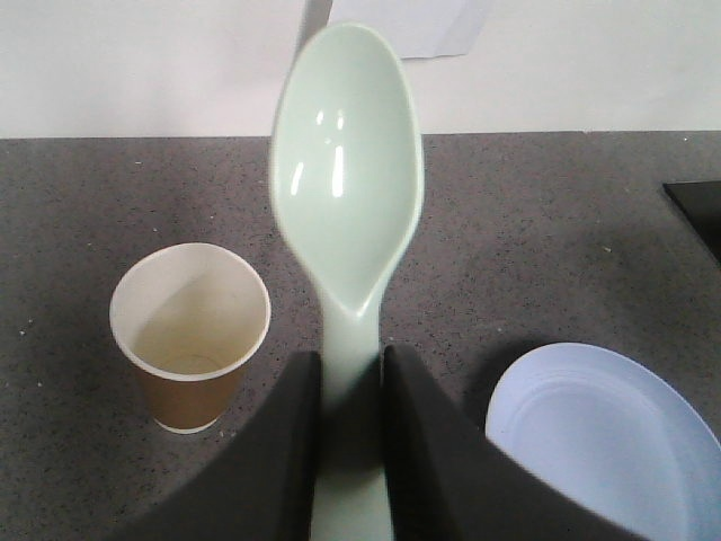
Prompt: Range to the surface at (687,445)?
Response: 18.8 inches

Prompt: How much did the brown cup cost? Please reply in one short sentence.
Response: I can't tell the cup's price from a photo.

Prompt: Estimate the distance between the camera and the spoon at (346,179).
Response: 5.2 inches

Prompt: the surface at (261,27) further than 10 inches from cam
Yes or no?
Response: yes

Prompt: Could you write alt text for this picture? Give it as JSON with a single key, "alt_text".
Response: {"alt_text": "A pale green spoon held up by a dark gripper above a dark speckled surface, with a brown cup on the left and a pale blue dish on the right."}

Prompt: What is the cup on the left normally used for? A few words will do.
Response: Holding drinks

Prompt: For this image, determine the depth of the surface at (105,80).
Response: 19.7 inches

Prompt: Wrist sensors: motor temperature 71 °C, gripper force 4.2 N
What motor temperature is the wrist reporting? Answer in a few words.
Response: 71 °C

